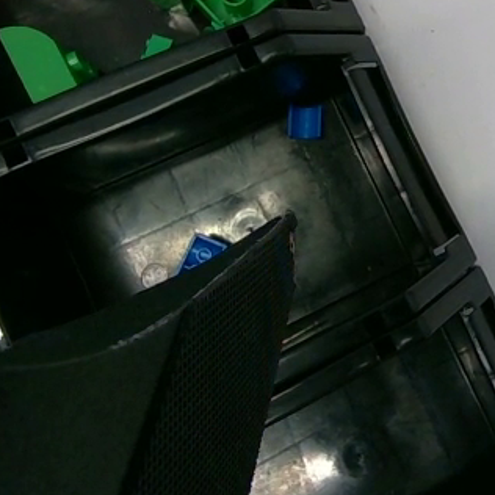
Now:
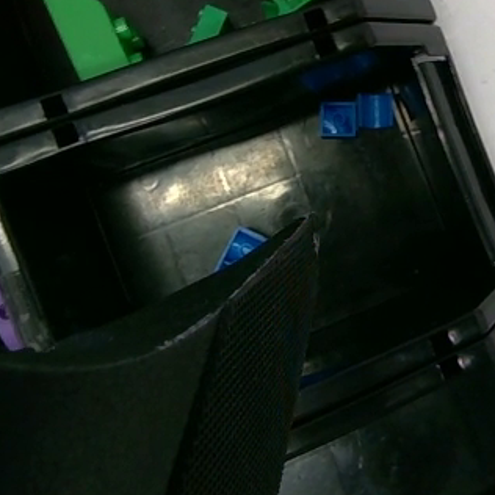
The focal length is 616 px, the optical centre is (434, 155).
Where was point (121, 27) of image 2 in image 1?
[73, 60]
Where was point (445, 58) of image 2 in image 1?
[376, 64]
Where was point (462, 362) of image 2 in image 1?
[398, 343]
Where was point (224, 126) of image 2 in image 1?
[173, 143]
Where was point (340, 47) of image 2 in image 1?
[263, 59]
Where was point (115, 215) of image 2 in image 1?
[83, 236]
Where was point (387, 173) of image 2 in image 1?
[335, 177]
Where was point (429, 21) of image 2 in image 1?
[359, 31]
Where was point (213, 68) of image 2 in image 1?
[147, 86]
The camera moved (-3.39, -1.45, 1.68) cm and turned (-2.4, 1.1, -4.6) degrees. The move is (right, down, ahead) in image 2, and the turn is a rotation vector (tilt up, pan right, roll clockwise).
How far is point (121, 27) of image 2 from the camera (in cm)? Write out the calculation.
In image 1: (73, 60)
Lens distortion: too large to triangulate
Depth ≈ 24.6 cm
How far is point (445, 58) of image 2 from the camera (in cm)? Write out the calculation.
In image 1: (376, 64)
Lens distortion: small
Corrected for the turn = (376, 64) rotated by (2.4, -1.1, 4.6) degrees = (372, 32)
Parallax in x = 372 - 445 = -73 px
Pixels from centre = 372 - 434 = -62 px
Depth = (focal length × move right - pixels from centre × move ahead) / parallax = (616 × (-3.39) - (-62) × 1.68) / (-73) = (-2088.24 - (-104.16)) / (-73) = -1984.08 / (-73) = 27.2 cm
